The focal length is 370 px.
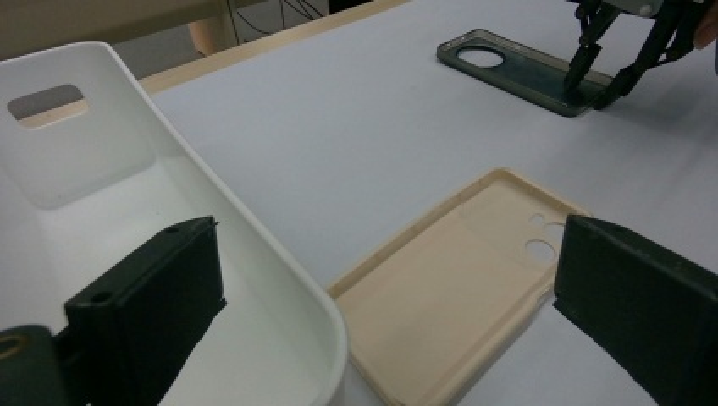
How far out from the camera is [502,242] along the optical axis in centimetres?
23.1

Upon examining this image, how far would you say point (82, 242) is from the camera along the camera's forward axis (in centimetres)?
24.4

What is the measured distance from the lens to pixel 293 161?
0.970 ft

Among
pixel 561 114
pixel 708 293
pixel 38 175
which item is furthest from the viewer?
pixel 561 114

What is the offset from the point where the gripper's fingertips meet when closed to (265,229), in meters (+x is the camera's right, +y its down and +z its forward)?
(-0.040, 0.001, 0.005)

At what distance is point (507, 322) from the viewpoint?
0.19m

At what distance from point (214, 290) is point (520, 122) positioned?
310mm

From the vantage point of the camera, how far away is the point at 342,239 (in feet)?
0.78

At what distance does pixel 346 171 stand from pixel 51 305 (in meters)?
0.20

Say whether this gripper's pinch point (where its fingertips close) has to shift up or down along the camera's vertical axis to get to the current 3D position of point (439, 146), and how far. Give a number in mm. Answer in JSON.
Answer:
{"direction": "up", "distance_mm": 55}

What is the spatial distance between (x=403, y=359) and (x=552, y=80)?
1.062 feet

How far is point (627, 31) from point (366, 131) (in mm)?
378

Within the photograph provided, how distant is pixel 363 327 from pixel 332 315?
0.335ft

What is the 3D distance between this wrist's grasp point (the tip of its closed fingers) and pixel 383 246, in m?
0.11

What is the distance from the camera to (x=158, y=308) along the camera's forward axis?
68 millimetres

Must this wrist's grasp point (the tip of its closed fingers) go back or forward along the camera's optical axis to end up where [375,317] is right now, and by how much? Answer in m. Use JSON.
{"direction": "forward", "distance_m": 0.085}

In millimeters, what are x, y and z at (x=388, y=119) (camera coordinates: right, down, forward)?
(27, -77, 335)

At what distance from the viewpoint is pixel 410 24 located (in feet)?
1.61

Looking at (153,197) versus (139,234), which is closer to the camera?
(139,234)

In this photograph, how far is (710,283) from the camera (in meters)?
0.06

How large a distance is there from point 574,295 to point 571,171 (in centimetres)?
22.5

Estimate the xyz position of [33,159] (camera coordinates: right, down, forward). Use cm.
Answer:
(-22.8, -3.1, 25.6)

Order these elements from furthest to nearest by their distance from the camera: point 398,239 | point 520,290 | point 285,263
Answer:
point 398,239
point 520,290
point 285,263

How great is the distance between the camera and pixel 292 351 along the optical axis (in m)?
0.19

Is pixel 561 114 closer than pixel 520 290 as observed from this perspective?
No

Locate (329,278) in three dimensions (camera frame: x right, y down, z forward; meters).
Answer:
(-0.017, 0.044, 0.217)

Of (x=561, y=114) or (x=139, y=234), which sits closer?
(x=139, y=234)
